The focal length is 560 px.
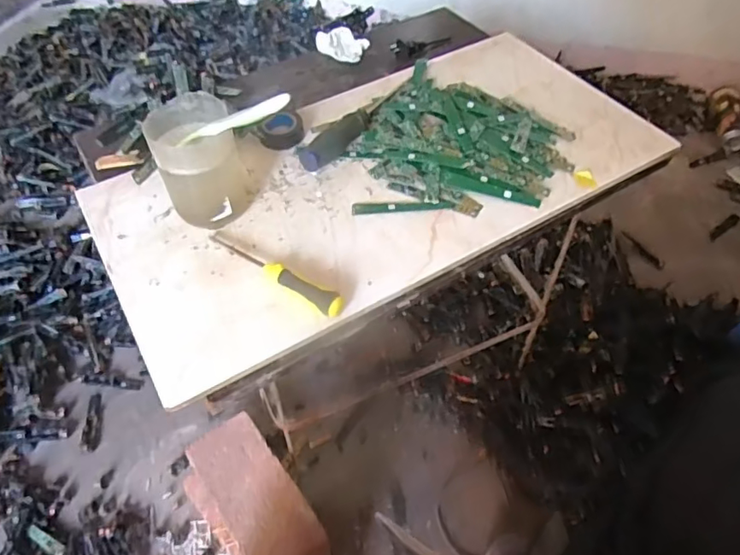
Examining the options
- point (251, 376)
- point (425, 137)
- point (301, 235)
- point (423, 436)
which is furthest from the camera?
point (423, 436)

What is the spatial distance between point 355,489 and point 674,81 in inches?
43.83

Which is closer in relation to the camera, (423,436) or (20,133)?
(423,436)

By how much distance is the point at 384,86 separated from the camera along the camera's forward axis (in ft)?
2.262

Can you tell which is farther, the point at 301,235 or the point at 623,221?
the point at 623,221

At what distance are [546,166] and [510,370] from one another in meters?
0.423

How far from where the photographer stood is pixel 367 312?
1.625 ft

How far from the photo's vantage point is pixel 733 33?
1.160 m

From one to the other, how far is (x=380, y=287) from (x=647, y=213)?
859 mm

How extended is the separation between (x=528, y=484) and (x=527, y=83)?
54.7cm

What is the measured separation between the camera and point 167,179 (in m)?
0.509

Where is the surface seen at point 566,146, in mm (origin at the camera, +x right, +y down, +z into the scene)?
(214, -143, 614)

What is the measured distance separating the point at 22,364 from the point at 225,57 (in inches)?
33.52

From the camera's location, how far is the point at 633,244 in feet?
3.518

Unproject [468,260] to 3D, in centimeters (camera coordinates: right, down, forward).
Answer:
(9.3, -1.6, 53.3)

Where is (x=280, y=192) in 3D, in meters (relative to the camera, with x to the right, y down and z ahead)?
(-0.092, -0.087, 0.578)

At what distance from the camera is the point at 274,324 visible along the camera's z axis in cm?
47.7

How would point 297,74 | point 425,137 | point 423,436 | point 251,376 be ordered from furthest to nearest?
point 423,436 > point 297,74 > point 425,137 > point 251,376

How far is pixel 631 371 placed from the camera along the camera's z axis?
2.624 ft

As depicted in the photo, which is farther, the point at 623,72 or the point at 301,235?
the point at 623,72

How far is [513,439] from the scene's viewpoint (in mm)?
840

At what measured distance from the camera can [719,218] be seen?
42.79 inches

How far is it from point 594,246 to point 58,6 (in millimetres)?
1576
